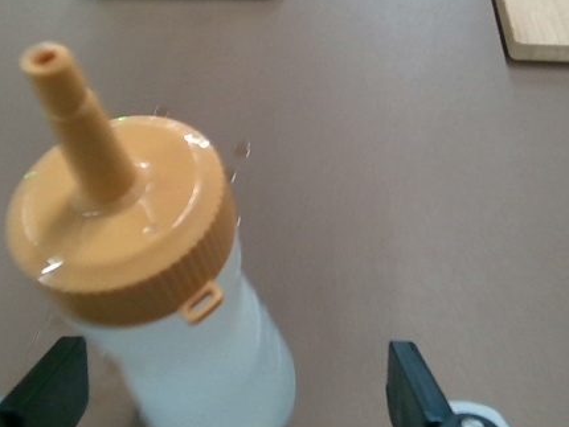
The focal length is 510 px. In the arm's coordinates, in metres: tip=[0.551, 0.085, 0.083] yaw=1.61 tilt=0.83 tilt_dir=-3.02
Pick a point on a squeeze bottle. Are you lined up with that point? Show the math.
Squeeze bottle: at (160, 294)
Going straight down, the gripper lands at: (242, 350)
Gap right in the picture ≈ -0.010 m
Gap up in the picture ≈ -0.008 m, ignoring height (the point only appears above the landing spot because of the viewpoint)
Picture right, in the arm's axes = (cos(yaw), sin(yaw)) = (cos(1.61), sin(1.61)) = (-0.039, 0.999)
Picture up, in the arm's axes = (-sin(yaw), cos(yaw)) = (-0.999, -0.039)
Move = gap right × picture right + gap up × picture up = -0.010 × (-0.039, 0.999) + (-0.008) × (-0.999, -0.039) = (0.008, -0.010) m
Target = tip + move = (0.551, 0.085) + (0.008, -0.010) = (0.559, 0.075) m
Distance to move = √(0.008² + (-0.010)²) = 0.013 m
Lined up (within 0.02 m)? 0.013 < 0.02, so yes
